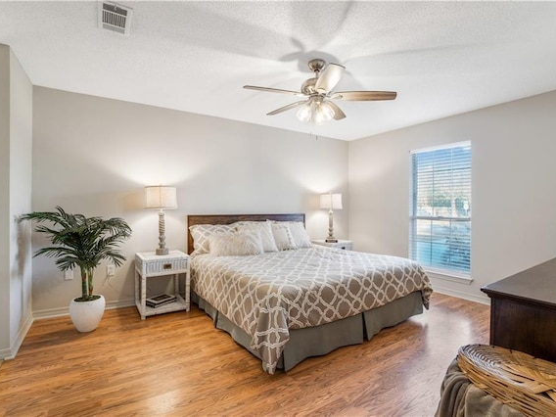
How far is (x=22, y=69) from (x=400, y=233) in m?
5.00

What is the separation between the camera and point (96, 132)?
3.46 metres

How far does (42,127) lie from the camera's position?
3.18 meters

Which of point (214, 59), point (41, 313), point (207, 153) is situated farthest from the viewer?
point (207, 153)

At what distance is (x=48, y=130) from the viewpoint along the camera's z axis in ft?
10.5

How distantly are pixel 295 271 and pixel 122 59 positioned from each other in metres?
2.41

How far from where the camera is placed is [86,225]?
2786 millimetres

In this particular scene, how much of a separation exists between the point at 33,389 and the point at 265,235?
2.55m

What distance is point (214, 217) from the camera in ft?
13.5

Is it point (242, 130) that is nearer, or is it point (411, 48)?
point (411, 48)

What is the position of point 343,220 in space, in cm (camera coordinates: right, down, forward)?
(124, 23, 555)

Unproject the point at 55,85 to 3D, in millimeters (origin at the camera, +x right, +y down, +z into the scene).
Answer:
(-2352, -1299, 3165)

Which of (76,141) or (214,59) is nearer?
(214,59)

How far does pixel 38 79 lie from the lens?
3.01 m

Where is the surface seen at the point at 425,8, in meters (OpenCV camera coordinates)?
(0.93, -1.27, 1.84)

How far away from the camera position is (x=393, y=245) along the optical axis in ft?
15.6

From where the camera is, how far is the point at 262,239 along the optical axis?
3831 millimetres

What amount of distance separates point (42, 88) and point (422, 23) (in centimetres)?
369

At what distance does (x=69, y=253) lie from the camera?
2791 millimetres

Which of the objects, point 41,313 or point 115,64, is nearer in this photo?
point 115,64

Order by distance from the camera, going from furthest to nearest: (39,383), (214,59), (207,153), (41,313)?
(207,153)
(41,313)
(214,59)
(39,383)

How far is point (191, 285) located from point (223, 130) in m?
2.16

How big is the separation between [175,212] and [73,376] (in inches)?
82.5
